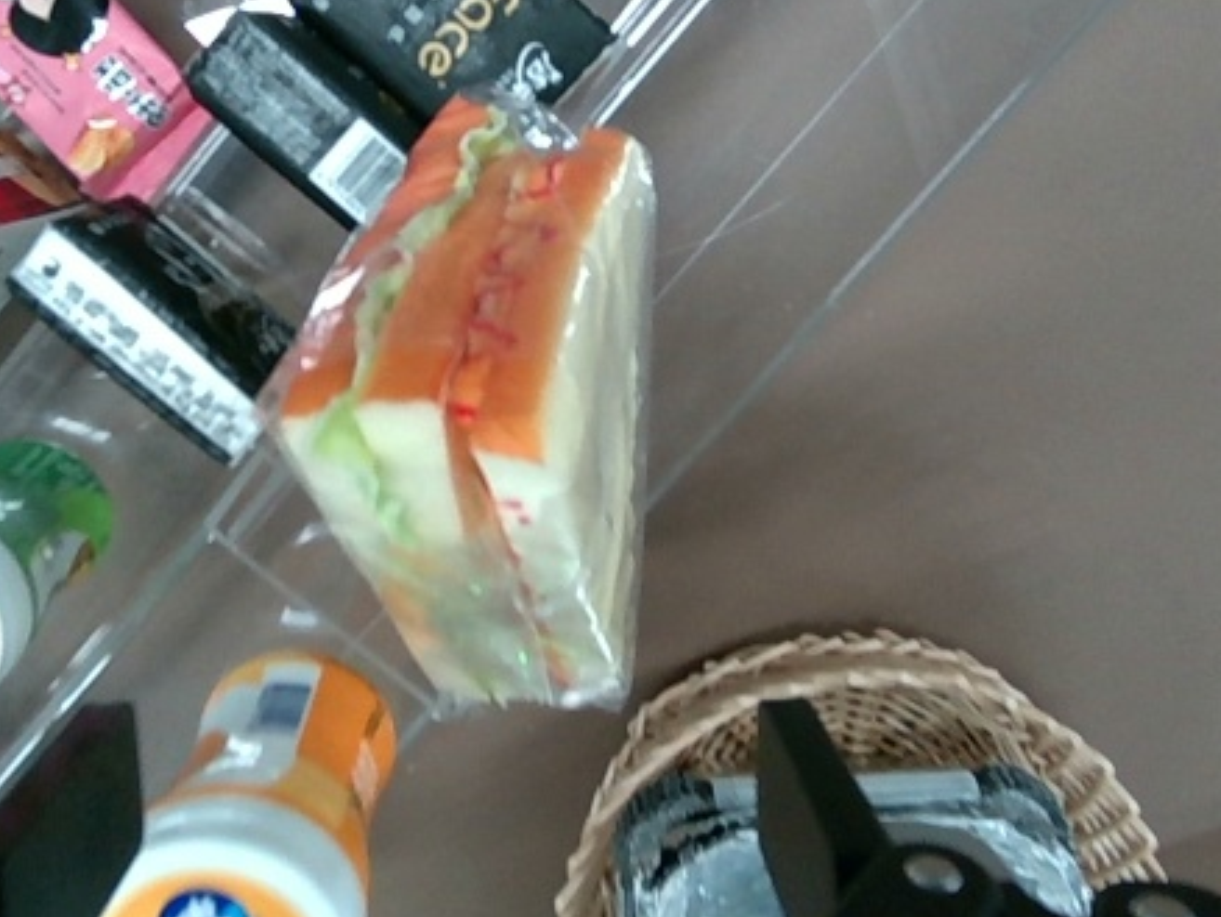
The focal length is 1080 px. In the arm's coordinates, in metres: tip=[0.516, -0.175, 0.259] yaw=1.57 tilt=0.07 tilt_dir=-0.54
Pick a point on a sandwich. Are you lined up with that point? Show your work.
Sandwich: at (489, 416)
Where the gripper would land: (479, 601)
Gap right in the picture ≈ 0.005 m
Gap up in the picture ≈ 0.041 m
Picture right, in the arm's axes = (cos(yaw), sin(yaw)) = (cos(1.57), sin(1.57)) = (0.001, 1.000)
Picture up, in the arm's axes = (-sin(yaw), cos(yaw)) = (-1.000, 0.001)
Move = gap right × picture right + gap up × picture up = 0.005 × (0.001, 1.000) + 0.041 × (-1.000, 0.001) = (-0.041, 0.005) m
Target = tip + move = (0.516, -0.175) + (-0.041, 0.005) = (0.475, -0.170) m
Distance to move = √((-0.041)² + 0.005²) = 0.041 m
Lined up (within 0.02 m)? 0.041 ≥ 0.02, so no
